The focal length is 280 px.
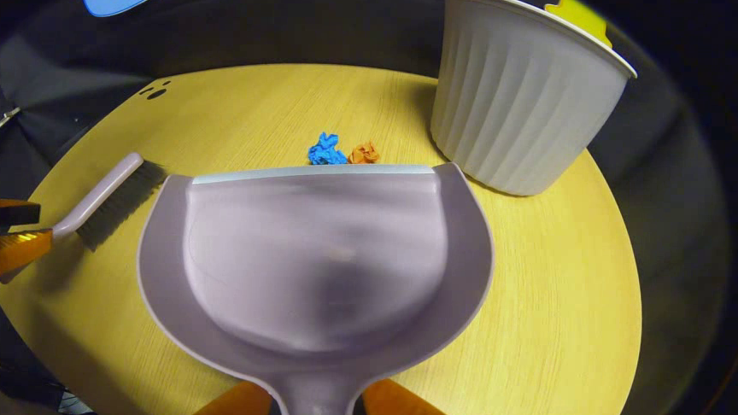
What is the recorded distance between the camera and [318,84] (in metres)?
0.458

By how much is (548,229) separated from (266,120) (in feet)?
1.348

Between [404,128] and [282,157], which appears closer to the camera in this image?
[282,157]

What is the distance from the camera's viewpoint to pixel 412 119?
15.38 inches

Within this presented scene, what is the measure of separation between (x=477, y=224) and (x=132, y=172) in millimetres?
344

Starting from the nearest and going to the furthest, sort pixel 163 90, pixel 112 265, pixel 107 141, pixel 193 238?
1. pixel 193 238
2. pixel 112 265
3. pixel 107 141
4. pixel 163 90

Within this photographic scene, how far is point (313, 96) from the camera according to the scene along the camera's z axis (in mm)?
422

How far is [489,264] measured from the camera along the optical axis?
0.446ft

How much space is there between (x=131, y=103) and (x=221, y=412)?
0.804 metres

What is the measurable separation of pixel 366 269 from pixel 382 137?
23.8cm

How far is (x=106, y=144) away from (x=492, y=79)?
0.643 m

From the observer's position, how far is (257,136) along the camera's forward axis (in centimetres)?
33.9

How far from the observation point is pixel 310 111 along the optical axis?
38.7cm

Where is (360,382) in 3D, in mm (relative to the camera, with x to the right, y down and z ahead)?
(0, 87, 98)

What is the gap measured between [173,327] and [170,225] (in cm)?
8.2

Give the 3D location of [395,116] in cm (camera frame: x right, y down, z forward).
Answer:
(4.4, -15.5, 39.1)

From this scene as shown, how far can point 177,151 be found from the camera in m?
0.317

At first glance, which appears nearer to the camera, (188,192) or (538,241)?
(188,192)

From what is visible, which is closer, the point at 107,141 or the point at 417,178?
the point at 417,178

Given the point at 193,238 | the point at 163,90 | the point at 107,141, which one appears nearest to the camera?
the point at 193,238

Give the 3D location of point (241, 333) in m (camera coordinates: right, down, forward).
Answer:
(-0.073, 0.082, 0.130)

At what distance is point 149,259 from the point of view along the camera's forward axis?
0.376 feet

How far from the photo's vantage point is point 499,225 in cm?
27.3
